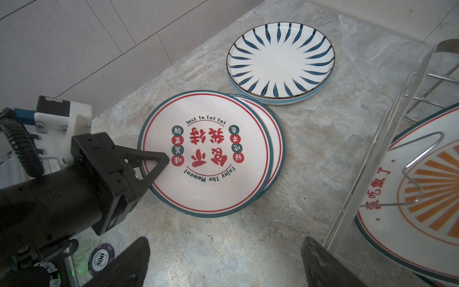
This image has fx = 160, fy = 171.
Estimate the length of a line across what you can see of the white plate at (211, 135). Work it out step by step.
Real span ~ 19.5 cm
Edge pixels: (187, 92), (228, 214)
Apparent span = sqrt((228 - 187)**2 + (214 - 92)**2) = 129 px
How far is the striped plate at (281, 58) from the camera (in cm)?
30.2
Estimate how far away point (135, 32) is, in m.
0.371
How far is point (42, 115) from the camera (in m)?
0.160
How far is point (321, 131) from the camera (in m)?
0.272
